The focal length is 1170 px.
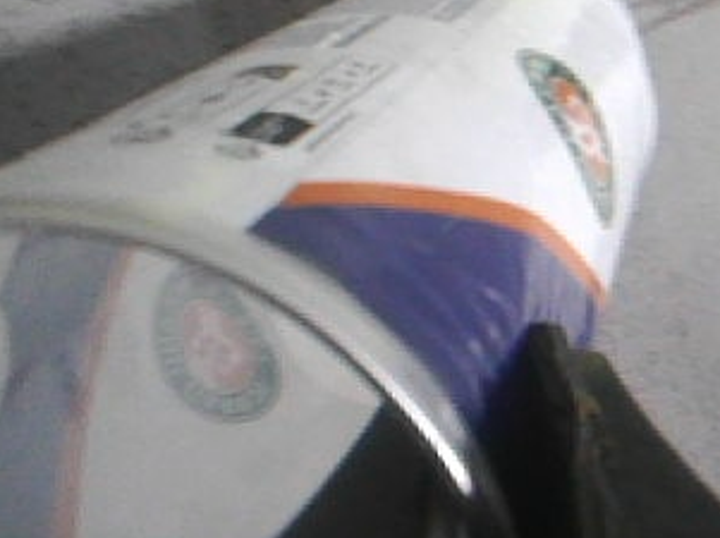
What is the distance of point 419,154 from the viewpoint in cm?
13.2

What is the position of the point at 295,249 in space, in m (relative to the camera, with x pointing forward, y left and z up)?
(0.108, 0.006, 0.002)

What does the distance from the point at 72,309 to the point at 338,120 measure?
4.8 cm

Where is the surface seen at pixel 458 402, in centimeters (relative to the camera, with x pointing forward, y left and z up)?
(10.7, -0.9, -1.2)

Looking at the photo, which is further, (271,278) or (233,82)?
(233,82)

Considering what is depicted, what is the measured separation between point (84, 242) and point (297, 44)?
0.123 feet

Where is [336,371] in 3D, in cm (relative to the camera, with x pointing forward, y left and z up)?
(16.2, 0.3, -1.4)

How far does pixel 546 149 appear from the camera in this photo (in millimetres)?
153

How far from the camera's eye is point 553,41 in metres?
0.185

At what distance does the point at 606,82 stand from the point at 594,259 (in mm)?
52

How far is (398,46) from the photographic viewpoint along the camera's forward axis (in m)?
0.158

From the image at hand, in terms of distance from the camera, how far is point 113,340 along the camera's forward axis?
16.1 cm

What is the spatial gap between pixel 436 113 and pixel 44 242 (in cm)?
5.2

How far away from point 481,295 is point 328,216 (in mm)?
18

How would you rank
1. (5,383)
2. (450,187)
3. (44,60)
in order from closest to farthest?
(450,187) → (5,383) → (44,60)

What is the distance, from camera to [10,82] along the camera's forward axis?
0.663 ft

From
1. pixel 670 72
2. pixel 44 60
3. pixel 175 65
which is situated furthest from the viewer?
pixel 670 72

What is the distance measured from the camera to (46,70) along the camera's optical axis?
0.209 metres

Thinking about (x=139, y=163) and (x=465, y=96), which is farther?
(x=465, y=96)

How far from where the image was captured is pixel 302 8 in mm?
280

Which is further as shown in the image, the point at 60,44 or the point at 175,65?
the point at 175,65

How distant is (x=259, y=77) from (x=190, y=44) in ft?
0.345

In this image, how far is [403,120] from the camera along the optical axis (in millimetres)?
137
